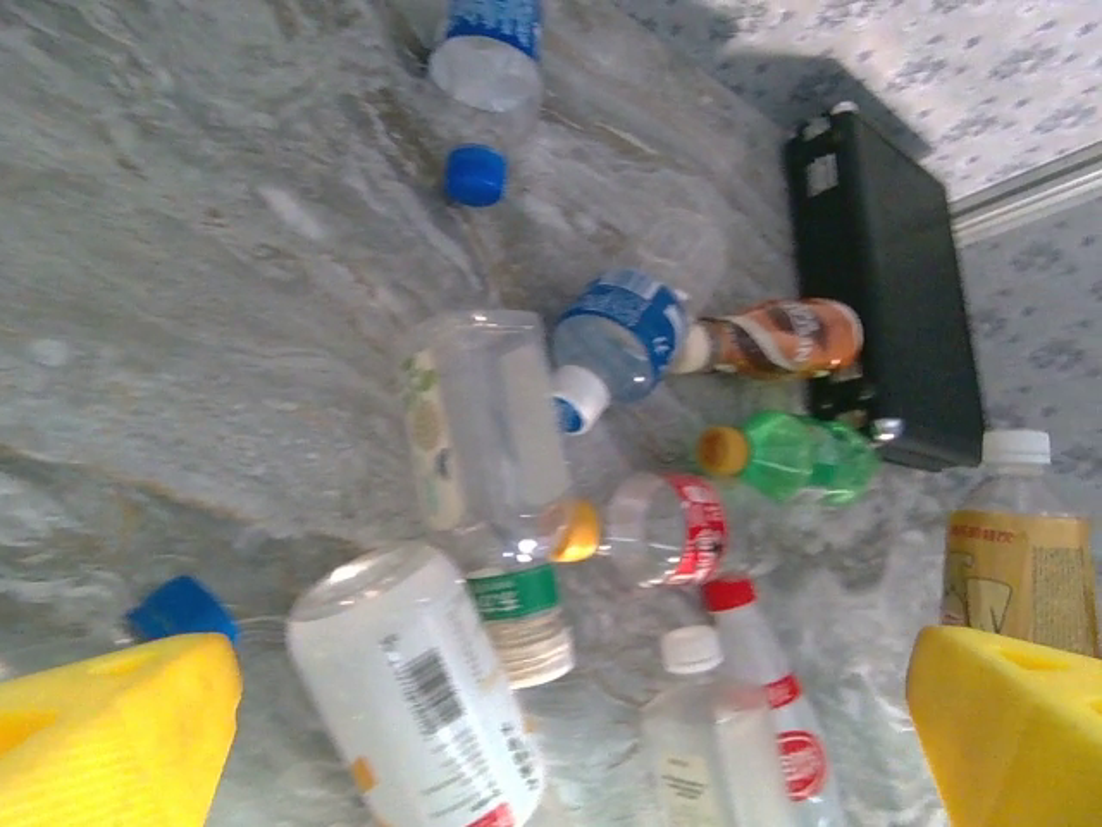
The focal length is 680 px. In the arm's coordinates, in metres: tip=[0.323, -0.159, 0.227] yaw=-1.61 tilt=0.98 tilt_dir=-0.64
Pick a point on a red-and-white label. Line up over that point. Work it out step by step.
Red-and-white label: pixel (701, 509)
Where the gripper would land: (202, 643)
Gap right in the image ≈ 0.215 m
Gap up in the image ≈ 0.065 m
Image right, in the arm's axes = (cos(yaw), sin(yaw)) = (cos(-1.61), sin(-1.61)) = (-0.039, -0.999)
Image up, in the arm's axes = (-sin(yaw), cos(yaw)) = (0.999, -0.039)
Move = gap right · image right + gap up · image up = 0.215 · (-0.039, -0.999) + 0.065 · (0.999, -0.039) = (0.057, -0.217) m
Goal = tip + move = (0.323, -0.159) + (0.057, -0.217) = (0.380, -0.376) m
Length of the move = √(0.057² + (-0.217)²) = 0.224 m
Lined up already (within 0.02 m)? 0.224 ≥ 0.02, so no
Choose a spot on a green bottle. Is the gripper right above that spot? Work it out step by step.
Green bottle: pixel (786, 455)
Where the gripper would land: (202, 643)
Gap right in the image ≈ 0.307 m
Gap up in the image ≈ 0.109 m
Image right, in the arm's axes = (cos(yaw), sin(yaw)) = (cos(-1.61), sin(-1.61)) = (-0.039, -0.999)
Image up, in the arm's axes = (-sin(yaw), cos(yaw)) = (0.999, -0.039)
Move = gap right · image right + gap up · image up = 0.307 · (-0.039, -0.999) + 0.109 · (0.999, -0.039) = (0.097, -0.311) m
Goal = tip + move = (0.323, -0.159) + (0.097, -0.311) = (0.420, -0.470) m
Length of the move = √(0.097² + (-0.311)²) = 0.326 m
Lined up (within 0.02 m)? 0.326 ≥ 0.02, so no
